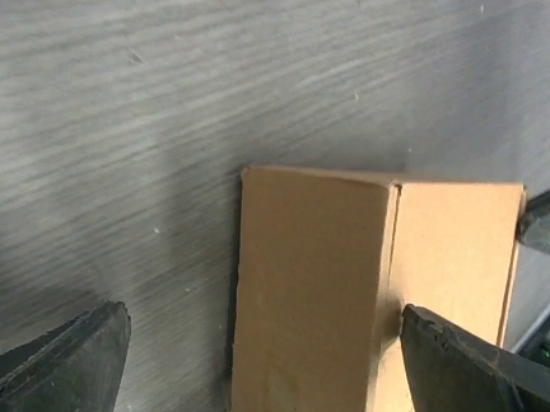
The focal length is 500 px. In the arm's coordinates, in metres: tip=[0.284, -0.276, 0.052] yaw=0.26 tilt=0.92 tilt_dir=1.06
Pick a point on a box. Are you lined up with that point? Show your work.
Box: at (343, 247)
Where the gripper would land if lowered straight down: (193, 282)
Error right in the picture ≈ 0.015 m
Error up in the picture ≈ 0.020 m
Picture right, in the arm's axes = (cos(yaw), sin(yaw)) = (cos(0.26), sin(0.26)) = (0.966, 0.257)
Picture up, in the arm's axes = (-sin(yaw), cos(yaw)) = (-0.257, 0.966)
Move = error right × picture right + error up × picture up = 0.015 × (0.966, 0.257) + 0.020 × (-0.257, 0.966) = (0.009, 0.023) m
Target = tip + move = (0.284, -0.276) + (0.009, 0.023) = (0.293, -0.253) m
Distance to move = √(0.009² + 0.023²) = 0.025 m
Lined up (within 0.02 m)? 0.025 ≥ 0.02, so no
